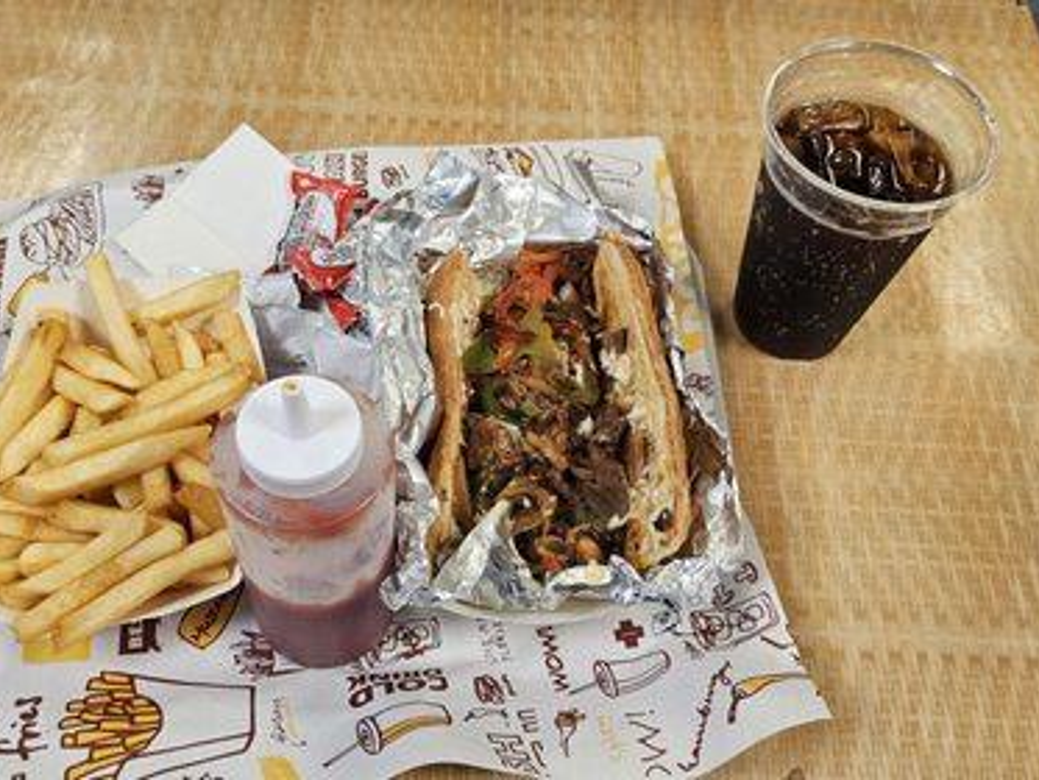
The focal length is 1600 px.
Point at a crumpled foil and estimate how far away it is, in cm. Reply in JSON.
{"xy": [413, 396], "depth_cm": 70.9}
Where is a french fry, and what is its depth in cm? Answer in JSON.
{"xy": [101, 466], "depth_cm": 66.6}
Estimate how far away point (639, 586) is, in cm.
67.0
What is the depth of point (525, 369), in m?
0.749
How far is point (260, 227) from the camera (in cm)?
80.4
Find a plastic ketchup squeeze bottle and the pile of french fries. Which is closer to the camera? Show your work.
Plastic ketchup squeeze bottle: pixel (310, 516), depth ≈ 57.8 cm
Pile of french fries: pixel (107, 461), depth ≈ 66.8 cm
Compare the depths: 57.8 < 66.8
Closer: plastic ketchup squeeze bottle
